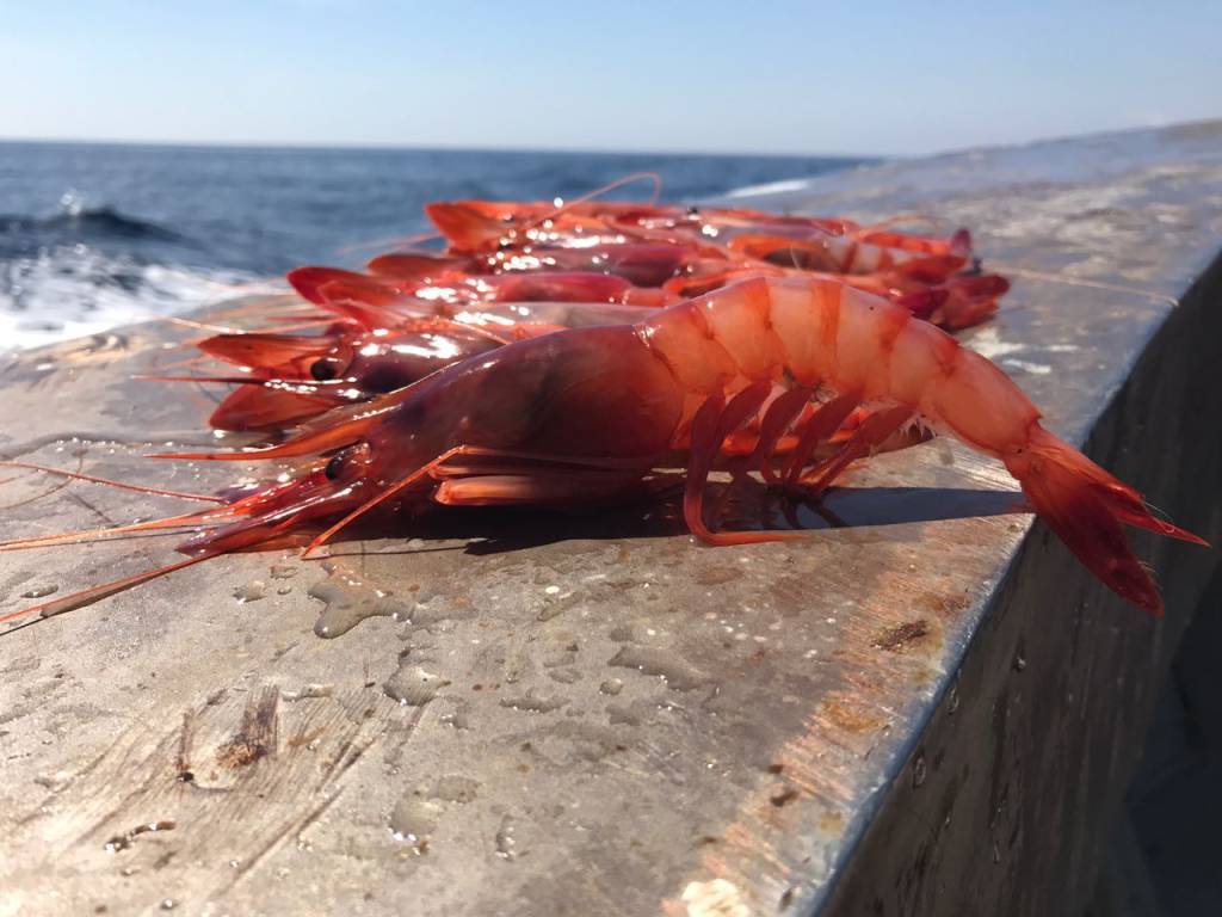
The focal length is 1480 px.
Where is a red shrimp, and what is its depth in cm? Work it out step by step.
Location: (714, 395)
Edges: (208, 454), (1198, 542)
Size in the image = √((1198 − 208)² + (542 − 454)²) = 994 px
Real size ≈ 16.0 cm
Distance from the camera = focal length × real size ÷ size in the image = 1480 × 16.0 ÷ 994 = 23.8 cm
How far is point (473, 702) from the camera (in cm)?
19.0
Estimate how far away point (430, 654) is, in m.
0.20
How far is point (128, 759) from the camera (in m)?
0.18
